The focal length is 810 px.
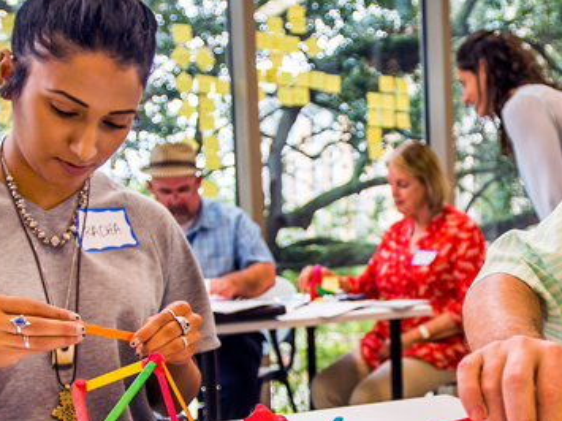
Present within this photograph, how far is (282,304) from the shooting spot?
327 centimetres

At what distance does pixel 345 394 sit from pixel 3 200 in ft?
7.97

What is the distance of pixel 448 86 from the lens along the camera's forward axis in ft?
15.2

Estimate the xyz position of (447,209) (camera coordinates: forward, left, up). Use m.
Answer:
(3.91, -0.81, 0.01)

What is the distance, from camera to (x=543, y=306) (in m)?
1.19

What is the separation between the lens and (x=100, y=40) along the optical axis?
1.55 metres

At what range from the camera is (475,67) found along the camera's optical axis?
3723mm

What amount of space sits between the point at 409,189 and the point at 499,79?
0.67 meters

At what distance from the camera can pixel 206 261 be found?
13.3 ft

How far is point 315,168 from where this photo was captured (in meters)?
4.35

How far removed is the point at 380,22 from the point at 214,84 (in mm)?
1051

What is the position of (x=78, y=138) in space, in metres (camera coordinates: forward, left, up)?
(1.57, 0.36, 0.13)

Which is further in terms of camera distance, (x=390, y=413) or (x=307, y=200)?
(x=307, y=200)

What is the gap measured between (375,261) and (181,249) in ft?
7.72

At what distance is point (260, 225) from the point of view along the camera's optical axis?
4193mm

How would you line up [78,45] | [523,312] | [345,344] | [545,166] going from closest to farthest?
1. [523,312]
2. [78,45]
3. [545,166]
4. [345,344]

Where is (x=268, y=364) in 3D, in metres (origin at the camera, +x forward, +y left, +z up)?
(4.21, 0.06, -0.80)

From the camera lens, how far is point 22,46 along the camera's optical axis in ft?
5.28

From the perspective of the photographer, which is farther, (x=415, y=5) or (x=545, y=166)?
(x=415, y=5)

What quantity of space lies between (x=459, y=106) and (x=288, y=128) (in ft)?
3.57

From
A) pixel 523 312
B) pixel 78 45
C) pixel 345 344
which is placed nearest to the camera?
pixel 523 312

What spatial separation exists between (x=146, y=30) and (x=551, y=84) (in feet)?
7.87

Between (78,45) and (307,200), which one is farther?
(307,200)
